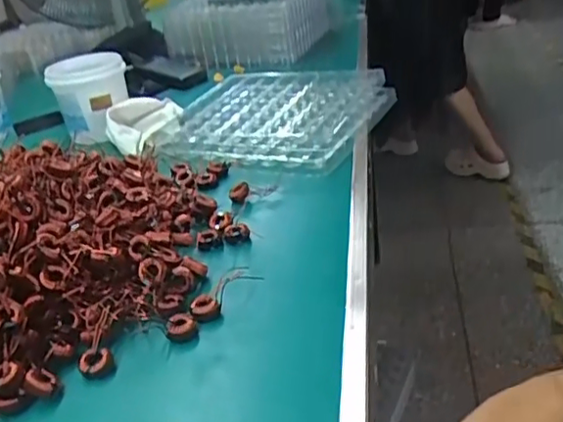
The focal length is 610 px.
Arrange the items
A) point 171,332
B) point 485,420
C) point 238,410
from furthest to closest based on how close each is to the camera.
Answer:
1. point 171,332
2. point 238,410
3. point 485,420

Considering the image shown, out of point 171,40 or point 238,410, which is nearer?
point 238,410

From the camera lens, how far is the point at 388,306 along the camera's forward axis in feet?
4.855

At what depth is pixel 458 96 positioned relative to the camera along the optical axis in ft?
7.435

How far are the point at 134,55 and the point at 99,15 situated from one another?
30.7 centimetres

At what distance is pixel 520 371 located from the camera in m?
1.409

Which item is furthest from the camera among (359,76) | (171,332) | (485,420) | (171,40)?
(171,40)

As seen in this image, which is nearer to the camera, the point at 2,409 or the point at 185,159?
the point at 2,409

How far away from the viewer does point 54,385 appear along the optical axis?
48.6cm

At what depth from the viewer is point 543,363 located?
4.734 ft

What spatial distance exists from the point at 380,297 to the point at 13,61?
103.7 centimetres

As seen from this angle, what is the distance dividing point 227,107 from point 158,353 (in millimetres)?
536

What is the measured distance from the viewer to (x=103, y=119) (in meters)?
0.946

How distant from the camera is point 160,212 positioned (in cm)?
66.2

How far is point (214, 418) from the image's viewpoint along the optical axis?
0.444 metres

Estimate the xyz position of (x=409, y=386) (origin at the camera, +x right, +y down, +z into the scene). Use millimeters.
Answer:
(262, 358, 1246)

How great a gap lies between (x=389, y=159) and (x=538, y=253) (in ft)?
2.109

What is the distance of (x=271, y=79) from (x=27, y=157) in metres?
0.504

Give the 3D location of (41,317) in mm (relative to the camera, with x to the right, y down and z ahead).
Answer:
(-203, 90, 519)

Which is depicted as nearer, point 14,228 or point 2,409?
point 2,409

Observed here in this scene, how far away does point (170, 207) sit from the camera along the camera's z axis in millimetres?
680

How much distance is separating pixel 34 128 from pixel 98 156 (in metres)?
0.425

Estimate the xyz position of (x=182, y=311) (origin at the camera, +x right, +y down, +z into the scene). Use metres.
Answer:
(-0.088, 0.090, 0.546)
